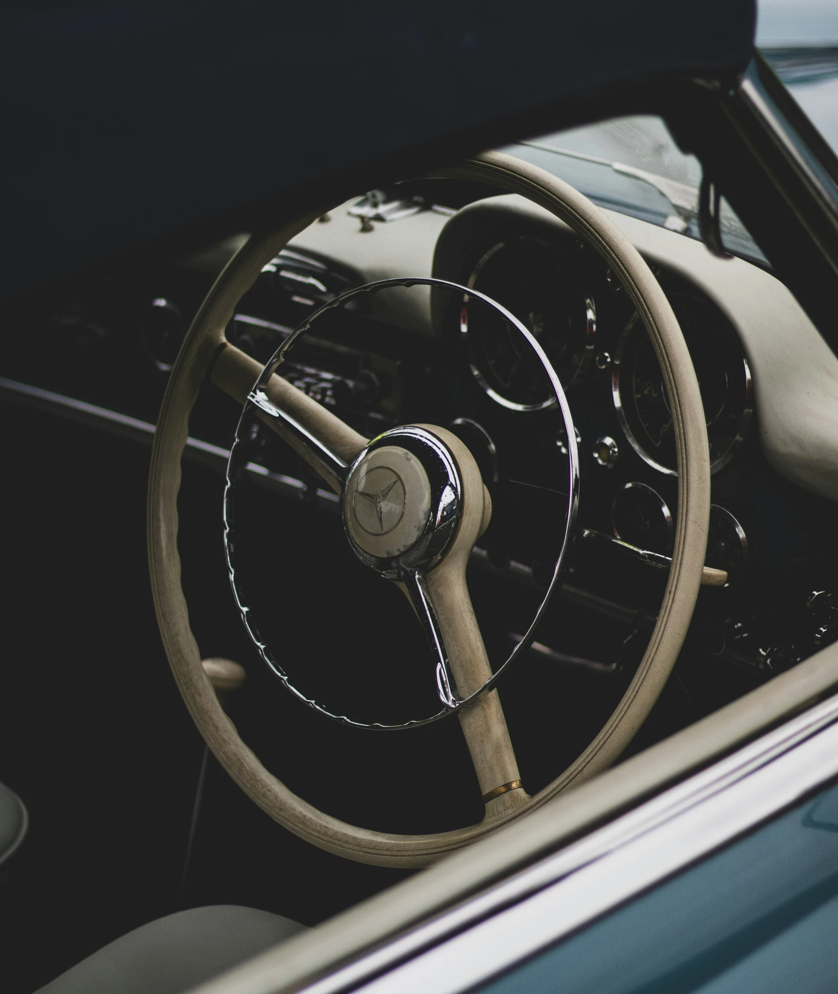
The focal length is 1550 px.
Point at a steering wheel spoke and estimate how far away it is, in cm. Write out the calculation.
Position in the image: (466, 646)
Edge pixels: (436, 428), (490, 816)
Apparent size = √((490 - 436)² + (816 - 428)²) = 392 px
Real size ≈ 22.2 cm
Depth = focal length · real size / apparent size = 1550 · 22.2 / 392 = 87.8 cm
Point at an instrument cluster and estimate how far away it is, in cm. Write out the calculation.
Position in the image: (613, 447)
Edge pixels: (474, 237), (764, 674)
Apparent size = √((764 - 474)² + (674 - 237)²) = 524 px
Real size ≈ 37.4 cm
Depth = focal length · real size / apparent size = 1550 · 37.4 / 524 = 110.6 cm
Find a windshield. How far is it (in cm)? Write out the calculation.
Position in the image: (634, 176)
Edge pixels: (507, 146), (765, 259)
Apparent size = √((765 - 507)² + (259 - 146)²) = 282 px
Real size ≈ 21.0 cm
Depth = focal length · real size / apparent size = 1550 · 21.0 / 282 = 115.4 cm
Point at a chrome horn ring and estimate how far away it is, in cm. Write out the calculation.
Position in the image: (395, 507)
Edge pixels: (372, 284), (420, 726)
Apparent size = √((420 - 372)² + (726 - 284)²) = 445 px
Real size ≈ 25.2 cm
Depth = focal length · real size / apparent size = 1550 · 25.2 / 445 = 87.8 cm
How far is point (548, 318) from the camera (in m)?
1.153
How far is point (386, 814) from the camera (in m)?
1.327
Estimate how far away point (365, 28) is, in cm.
55.5
